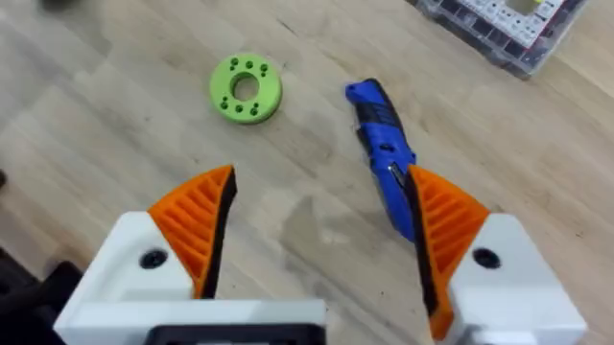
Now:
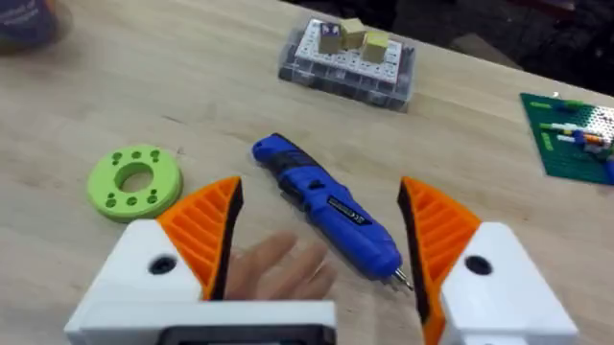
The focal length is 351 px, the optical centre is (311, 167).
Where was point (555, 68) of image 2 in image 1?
hidden
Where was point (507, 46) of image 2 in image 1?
hidden
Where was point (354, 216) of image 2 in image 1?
moved
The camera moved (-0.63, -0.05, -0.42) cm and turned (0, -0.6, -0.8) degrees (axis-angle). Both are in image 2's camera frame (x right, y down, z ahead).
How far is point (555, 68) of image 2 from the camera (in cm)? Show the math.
Match in image 1: hidden, so can't triangulate
Depth by eye ≈ 177.1 cm
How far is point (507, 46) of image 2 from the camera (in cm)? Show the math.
Match in image 1: hidden, so can't triangulate
Depth by eye ≈ 187.5 cm
